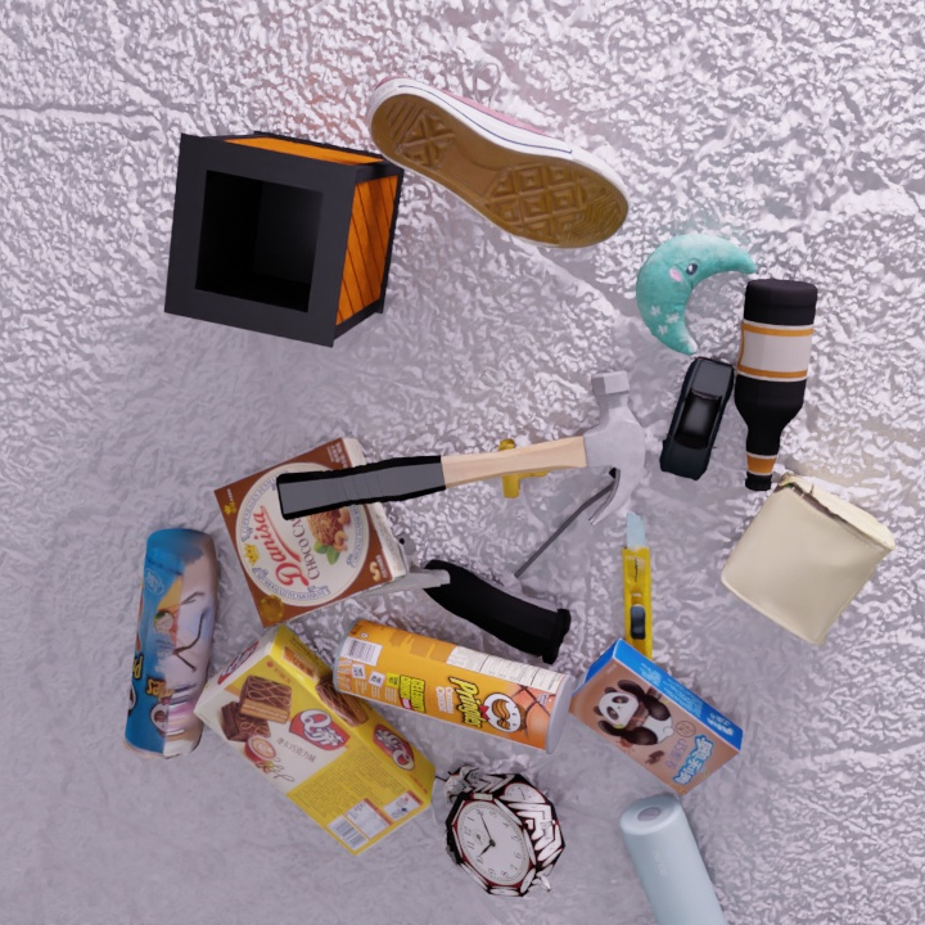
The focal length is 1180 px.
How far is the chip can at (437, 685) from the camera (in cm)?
111.8
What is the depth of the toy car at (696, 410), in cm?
104.4
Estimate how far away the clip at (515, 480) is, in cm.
109.4
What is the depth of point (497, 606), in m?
1.090
